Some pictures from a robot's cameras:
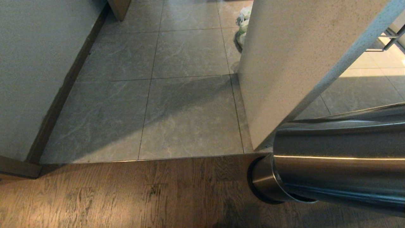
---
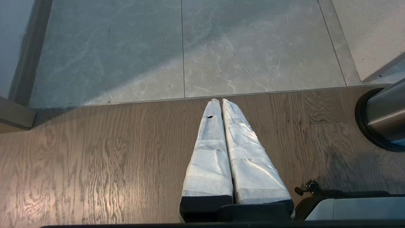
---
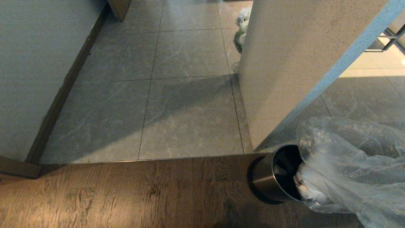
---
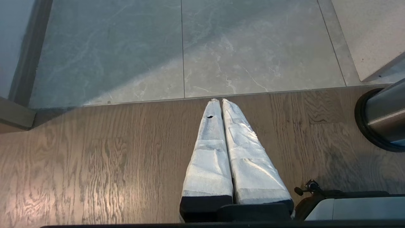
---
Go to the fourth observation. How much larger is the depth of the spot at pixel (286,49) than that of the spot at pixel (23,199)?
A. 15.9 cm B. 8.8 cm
A
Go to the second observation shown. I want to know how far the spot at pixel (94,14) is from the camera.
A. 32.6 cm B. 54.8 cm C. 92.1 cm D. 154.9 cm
C
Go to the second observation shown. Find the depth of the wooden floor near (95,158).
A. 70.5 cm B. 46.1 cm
A
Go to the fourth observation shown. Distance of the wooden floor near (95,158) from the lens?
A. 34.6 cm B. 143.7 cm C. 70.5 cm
C
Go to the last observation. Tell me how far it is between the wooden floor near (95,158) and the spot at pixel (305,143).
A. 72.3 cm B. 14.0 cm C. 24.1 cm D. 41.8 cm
A
